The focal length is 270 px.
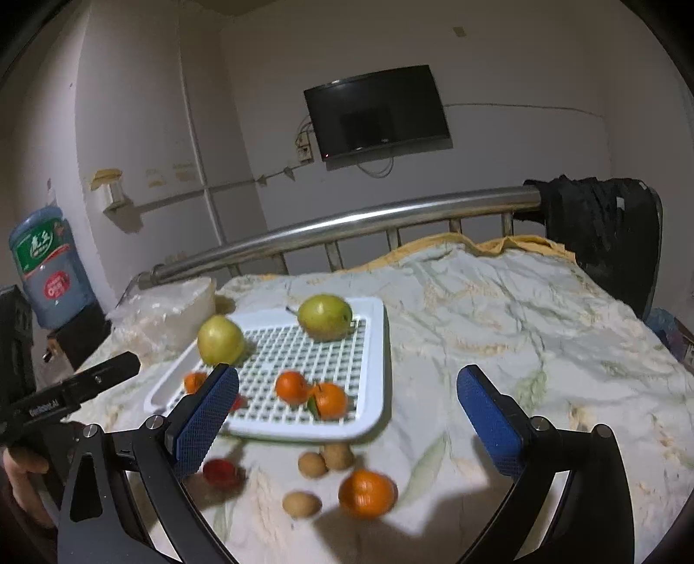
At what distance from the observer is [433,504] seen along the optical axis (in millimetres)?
143

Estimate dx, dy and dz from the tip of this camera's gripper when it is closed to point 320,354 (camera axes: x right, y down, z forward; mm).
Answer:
(-33, 49, 219)

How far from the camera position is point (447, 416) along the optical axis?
0.713 feet

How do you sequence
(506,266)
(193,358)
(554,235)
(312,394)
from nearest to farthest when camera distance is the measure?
(312,394)
(193,358)
(506,266)
(554,235)

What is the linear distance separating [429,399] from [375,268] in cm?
37.6

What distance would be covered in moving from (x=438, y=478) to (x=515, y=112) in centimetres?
183.9

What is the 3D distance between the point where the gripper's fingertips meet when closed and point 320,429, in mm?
113

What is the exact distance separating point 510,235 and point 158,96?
4.688 ft

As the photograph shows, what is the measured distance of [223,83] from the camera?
3.903ft

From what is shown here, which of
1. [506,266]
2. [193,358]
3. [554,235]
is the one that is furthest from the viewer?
[554,235]

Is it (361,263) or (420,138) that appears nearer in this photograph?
(420,138)

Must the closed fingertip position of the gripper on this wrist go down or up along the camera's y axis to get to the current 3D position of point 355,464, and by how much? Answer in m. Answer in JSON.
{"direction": "down", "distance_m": 0.114}

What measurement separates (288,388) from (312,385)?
0.146 ft

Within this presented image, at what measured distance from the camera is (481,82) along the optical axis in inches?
42.33

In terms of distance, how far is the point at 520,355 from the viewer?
246mm

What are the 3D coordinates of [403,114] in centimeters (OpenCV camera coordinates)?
(32.6, -96.8, 121.5)

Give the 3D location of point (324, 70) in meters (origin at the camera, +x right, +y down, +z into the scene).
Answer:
(-0.118, -1.311, 1.197)

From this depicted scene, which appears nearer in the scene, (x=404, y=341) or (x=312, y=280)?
(x=404, y=341)

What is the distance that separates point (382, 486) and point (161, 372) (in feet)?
1.40

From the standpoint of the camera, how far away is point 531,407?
0.611ft

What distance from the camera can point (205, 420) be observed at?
0.07 m

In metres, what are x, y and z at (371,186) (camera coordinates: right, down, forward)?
(0.162, -0.615, 1.503)

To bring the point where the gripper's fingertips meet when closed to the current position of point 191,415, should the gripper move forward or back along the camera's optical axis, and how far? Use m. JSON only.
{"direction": "back", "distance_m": 0.061}

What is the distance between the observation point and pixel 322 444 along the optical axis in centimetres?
22.4

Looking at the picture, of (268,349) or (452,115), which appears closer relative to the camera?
(268,349)

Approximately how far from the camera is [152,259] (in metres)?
0.79

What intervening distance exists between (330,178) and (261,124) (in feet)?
1.94
